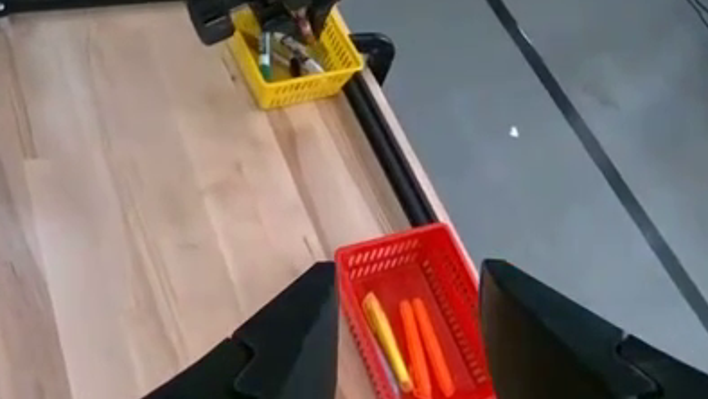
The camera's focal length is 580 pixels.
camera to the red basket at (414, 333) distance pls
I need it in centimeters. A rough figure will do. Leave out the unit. 50
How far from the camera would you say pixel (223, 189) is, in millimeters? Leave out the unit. 536
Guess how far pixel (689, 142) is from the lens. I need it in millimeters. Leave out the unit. 2151
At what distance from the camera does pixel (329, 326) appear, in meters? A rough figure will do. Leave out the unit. 0.09
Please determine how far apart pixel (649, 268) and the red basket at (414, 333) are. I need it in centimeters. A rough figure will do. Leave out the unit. 153
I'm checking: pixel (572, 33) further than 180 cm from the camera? Yes
